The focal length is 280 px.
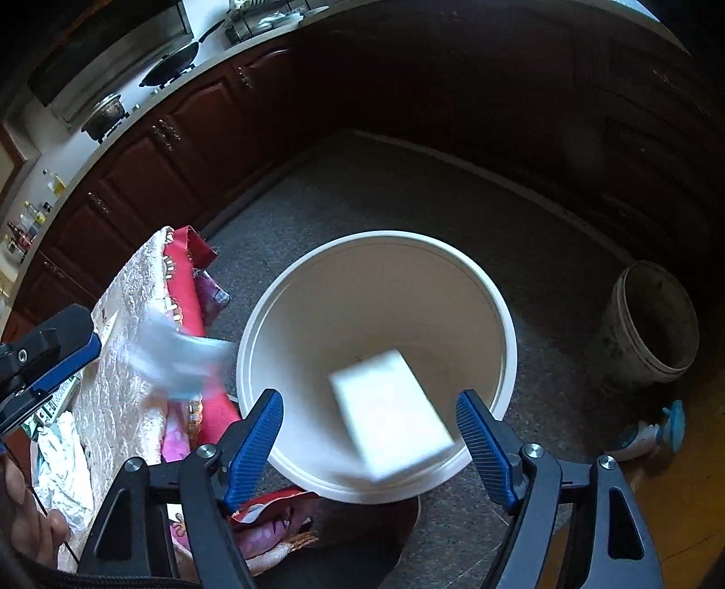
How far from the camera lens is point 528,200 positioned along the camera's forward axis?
81.2cm

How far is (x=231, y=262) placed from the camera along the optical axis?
1.081 metres

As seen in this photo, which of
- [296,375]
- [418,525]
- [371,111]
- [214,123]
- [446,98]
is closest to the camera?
[296,375]

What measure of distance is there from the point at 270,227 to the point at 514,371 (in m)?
1.140

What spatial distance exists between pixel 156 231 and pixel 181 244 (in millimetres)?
976

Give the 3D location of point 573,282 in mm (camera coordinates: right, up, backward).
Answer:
(608, 114, -642)

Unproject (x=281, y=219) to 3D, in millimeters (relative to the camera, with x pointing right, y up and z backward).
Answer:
(-356, 438, -1116)

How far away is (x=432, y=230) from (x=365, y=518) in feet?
2.801

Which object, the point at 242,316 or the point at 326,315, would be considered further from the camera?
the point at 242,316

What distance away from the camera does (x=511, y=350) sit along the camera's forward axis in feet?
0.680

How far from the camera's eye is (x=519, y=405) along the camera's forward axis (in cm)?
55.9

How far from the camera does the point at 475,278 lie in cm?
24.7

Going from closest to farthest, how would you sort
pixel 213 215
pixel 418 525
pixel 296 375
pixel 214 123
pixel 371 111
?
pixel 296 375 → pixel 418 525 → pixel 214 123 → pixel 371 111 → pixel 213 215

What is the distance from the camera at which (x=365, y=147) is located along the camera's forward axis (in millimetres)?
1233

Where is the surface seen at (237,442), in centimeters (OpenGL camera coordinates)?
(-4.1, -3.9, -7.7)

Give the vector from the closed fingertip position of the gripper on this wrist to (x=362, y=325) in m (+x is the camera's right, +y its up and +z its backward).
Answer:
(-0.004, 0.032, -0.279)

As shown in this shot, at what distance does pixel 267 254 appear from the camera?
3.382 ft

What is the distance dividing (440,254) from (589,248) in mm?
779

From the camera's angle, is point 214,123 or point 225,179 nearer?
point 214,123

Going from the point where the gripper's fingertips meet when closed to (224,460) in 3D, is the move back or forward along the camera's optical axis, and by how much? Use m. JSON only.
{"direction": "back", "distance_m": 0.060}

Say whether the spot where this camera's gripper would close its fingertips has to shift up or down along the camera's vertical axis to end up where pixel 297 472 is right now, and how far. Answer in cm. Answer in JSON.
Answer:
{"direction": "down", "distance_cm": 9.2}

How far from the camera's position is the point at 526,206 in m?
0.803

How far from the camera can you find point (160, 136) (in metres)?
0.737

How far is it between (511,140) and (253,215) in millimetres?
1145

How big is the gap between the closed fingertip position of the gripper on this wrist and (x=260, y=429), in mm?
55

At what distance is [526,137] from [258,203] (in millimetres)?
1210
